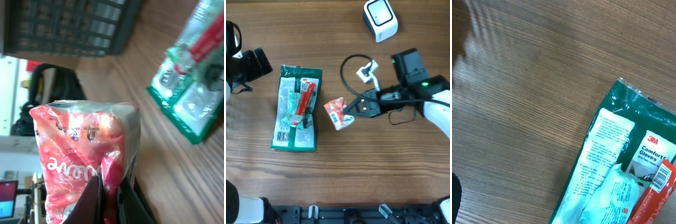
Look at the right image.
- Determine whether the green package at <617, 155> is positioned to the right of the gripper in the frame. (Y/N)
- Y
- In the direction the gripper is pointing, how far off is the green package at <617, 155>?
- Still 0.146 m.
